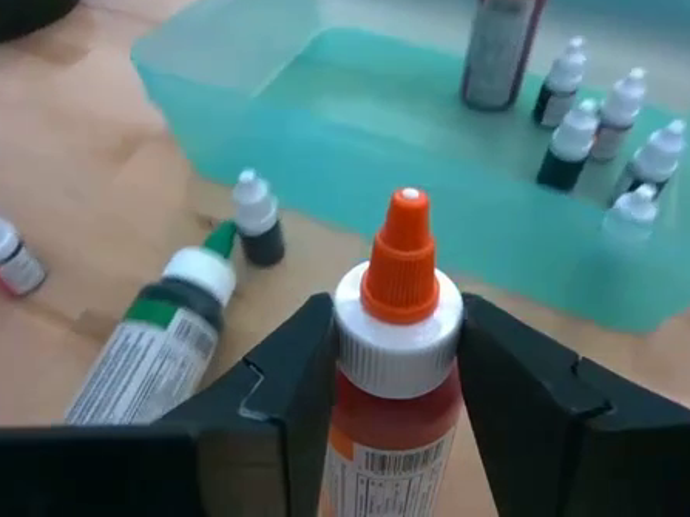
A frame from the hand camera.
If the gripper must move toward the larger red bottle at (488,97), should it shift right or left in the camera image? right
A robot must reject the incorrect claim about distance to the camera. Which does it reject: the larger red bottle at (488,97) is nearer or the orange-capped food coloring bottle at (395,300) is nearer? the larger red bottle is nearer
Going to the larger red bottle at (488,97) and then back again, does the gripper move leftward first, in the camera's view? no
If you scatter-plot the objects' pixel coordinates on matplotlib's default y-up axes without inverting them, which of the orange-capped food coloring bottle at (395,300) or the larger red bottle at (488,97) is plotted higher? the orange-capped food coloring bottle
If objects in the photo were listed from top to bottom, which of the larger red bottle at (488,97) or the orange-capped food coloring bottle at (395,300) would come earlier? the larger red bottle
